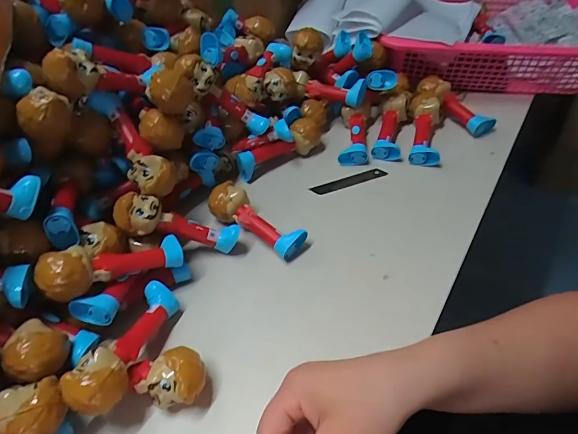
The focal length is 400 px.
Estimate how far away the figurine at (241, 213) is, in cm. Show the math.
Endpoints: (210, 192), (300, 248)
Physical size: about 12.1 cm
Size in pixels = sqrt((300 - 210)^2 + (248 - 192)^2) = 106 px
Distance = focal length * physical size / size in pixels = 400 * 12.1 / 106 = 45.7 cm
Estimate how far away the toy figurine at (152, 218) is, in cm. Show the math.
Endpoints: (112, 210), (239, 237)
Physical size: about 13.6 cm
Size in pixels = sqrt((239 - 112)^2 + (237 - 210)^2) = 130 px
Distance = focal length * physical size / size in pixels = 400 * 13.6 / 130 = 41.8 cm
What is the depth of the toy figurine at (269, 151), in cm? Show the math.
Endpoints: (239, 172), (319, 127)
Physical size: about 12.4 cm
Size in pixels = sqrt((319 - 239)^2 + (172 - 127)^2) = 92 px
Distance = focal length * physical size / size in pixels = 400 * 12.4 / 92 = 53.9 cm
